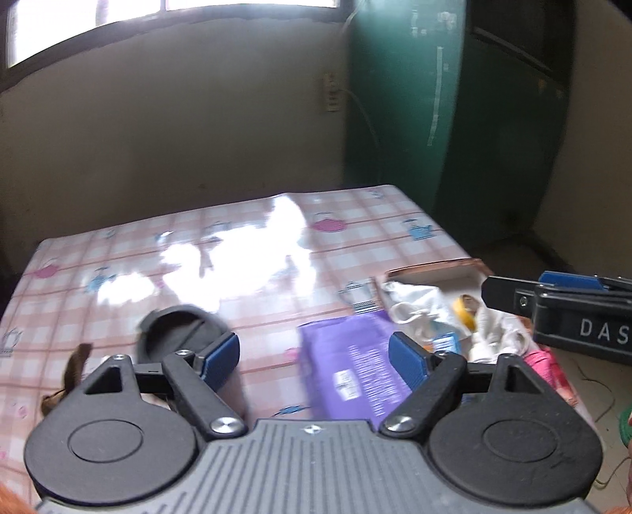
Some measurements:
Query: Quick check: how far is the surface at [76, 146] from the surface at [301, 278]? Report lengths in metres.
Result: Roughly 0.990 m.
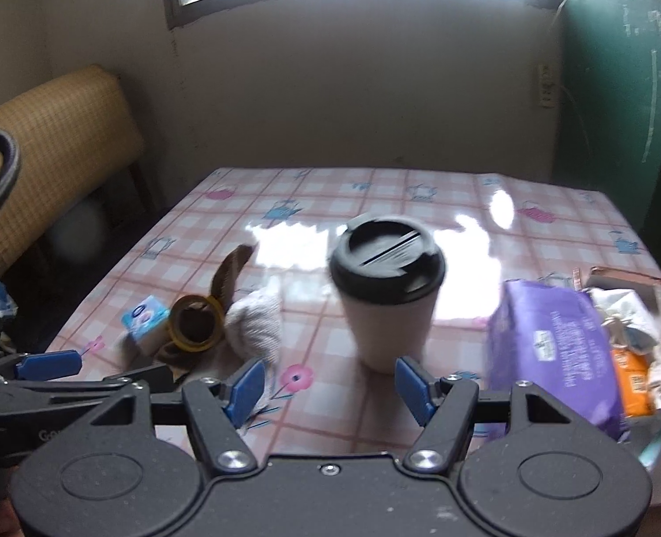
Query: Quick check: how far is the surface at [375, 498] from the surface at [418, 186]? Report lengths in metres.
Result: Roughly 0.548 m.
